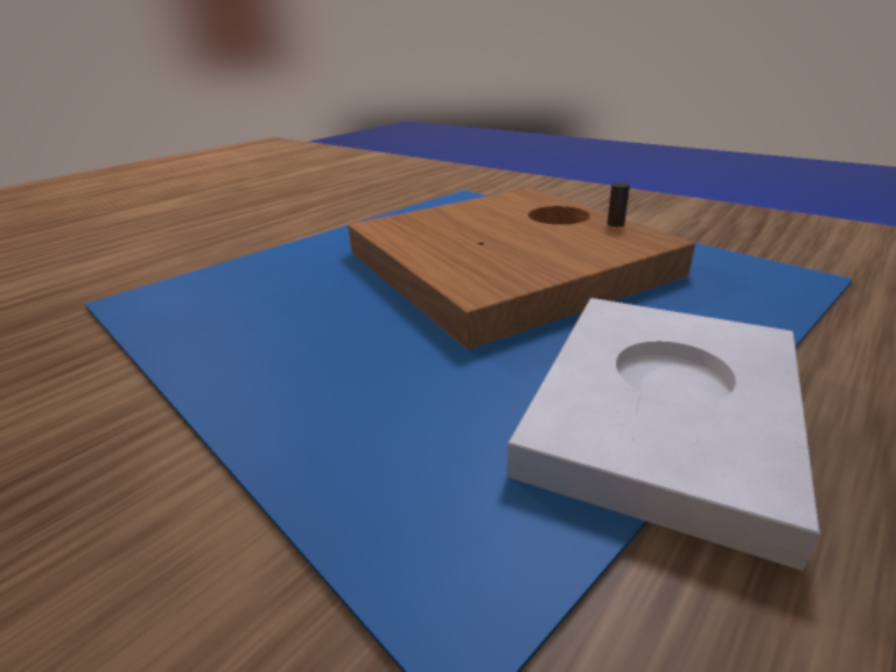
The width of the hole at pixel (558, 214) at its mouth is 40 millimeters.
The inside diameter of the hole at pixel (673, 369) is 42 millimeters.
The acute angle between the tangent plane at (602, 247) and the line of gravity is 90°.
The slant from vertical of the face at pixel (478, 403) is 90°.
